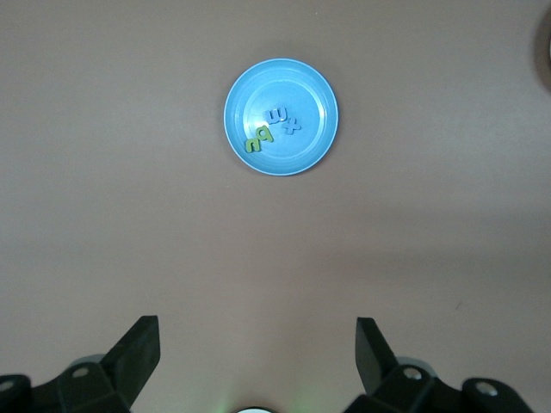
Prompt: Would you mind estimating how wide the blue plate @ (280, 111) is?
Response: roughly 198 mm

